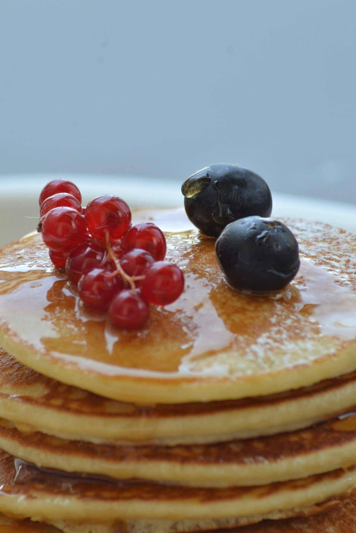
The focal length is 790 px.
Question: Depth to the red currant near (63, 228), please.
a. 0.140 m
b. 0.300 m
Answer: a.

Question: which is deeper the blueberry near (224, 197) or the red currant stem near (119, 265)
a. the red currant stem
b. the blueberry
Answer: b.

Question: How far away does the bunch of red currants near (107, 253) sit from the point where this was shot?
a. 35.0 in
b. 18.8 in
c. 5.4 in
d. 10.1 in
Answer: c.

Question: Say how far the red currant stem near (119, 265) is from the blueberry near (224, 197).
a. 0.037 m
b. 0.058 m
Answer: a.

